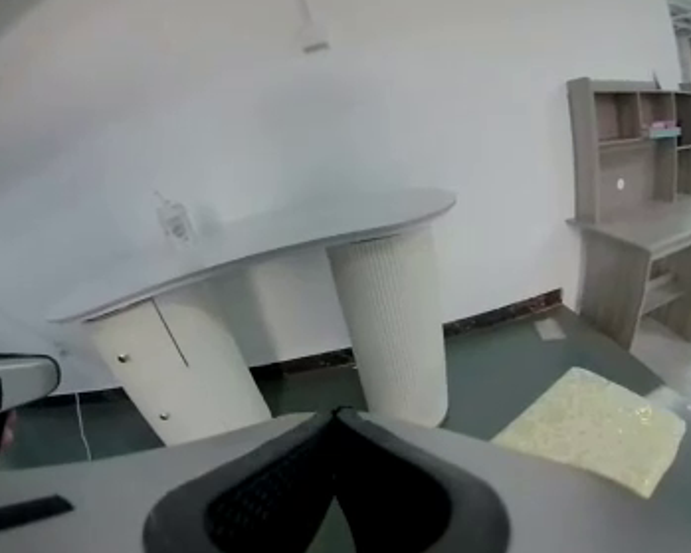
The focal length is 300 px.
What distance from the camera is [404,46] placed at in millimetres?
872

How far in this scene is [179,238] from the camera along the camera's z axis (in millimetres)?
843

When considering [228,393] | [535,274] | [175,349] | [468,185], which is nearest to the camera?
[175,349]

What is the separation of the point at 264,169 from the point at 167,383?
75.8 centimetres

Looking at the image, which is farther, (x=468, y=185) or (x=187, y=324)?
(x=468, y=185)

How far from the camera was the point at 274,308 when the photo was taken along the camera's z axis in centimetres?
121.5

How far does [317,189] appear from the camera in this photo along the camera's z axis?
3.439 feet

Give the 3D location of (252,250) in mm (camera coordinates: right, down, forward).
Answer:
(-198, -54, 620)

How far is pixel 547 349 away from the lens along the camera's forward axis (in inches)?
42.76

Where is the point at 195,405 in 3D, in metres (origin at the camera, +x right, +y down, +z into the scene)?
(-0.430, 0.375, 0.778)

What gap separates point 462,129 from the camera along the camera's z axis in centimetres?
99.5

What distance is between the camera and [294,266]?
1.149m

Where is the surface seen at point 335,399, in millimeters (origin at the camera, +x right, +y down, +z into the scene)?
(-39, 495, 1167)

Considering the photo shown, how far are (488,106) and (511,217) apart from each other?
1.492 feet

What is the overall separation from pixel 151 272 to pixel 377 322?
575mm

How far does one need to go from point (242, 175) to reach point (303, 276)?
0.448 m

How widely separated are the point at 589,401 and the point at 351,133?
99.7cm

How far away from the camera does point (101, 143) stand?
90.5 centimetres

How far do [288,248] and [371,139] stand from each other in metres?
0.622

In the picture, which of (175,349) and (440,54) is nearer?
(175,349)

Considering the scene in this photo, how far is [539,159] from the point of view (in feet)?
3.453

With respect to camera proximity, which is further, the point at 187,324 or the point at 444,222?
the point at 444,222

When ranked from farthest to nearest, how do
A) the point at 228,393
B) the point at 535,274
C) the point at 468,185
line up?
the point at 535,274, the point at 468,185, the point at 228,393
